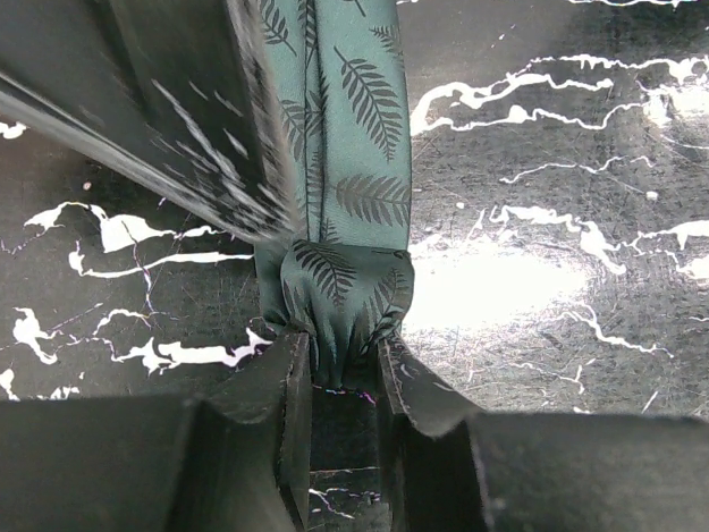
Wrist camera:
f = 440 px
- How far away from the viewer does the surface at <656, 351> sit? Measure in millimetres. Digits only.
= 160
- The surface at <168, 446> — depth? Measure in millimetres. Digits only.
= 32
- Which of the surface at <220, 467> and the surface at <360, 49> is at the front, depth-wise?
= surface at <220, 467>
